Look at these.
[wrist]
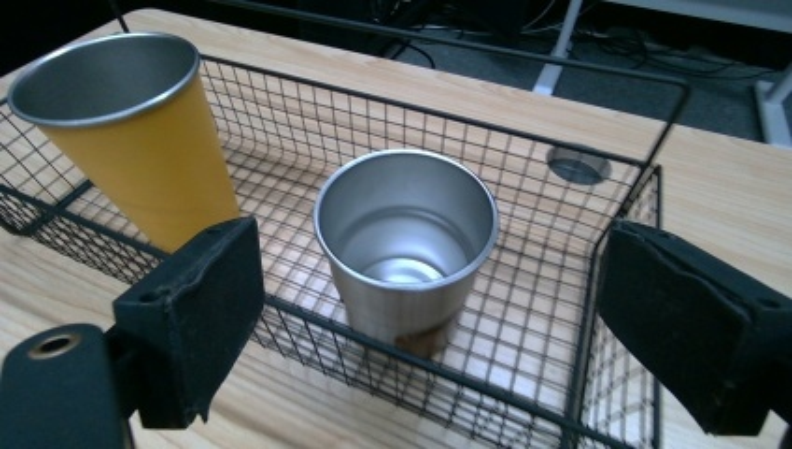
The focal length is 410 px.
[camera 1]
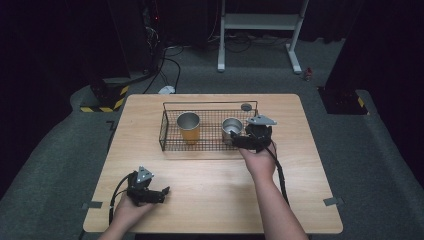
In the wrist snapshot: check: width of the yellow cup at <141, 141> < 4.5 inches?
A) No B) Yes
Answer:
B) Yes
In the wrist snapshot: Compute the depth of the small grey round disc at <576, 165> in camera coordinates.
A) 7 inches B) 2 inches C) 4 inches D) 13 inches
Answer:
D) 13 inches
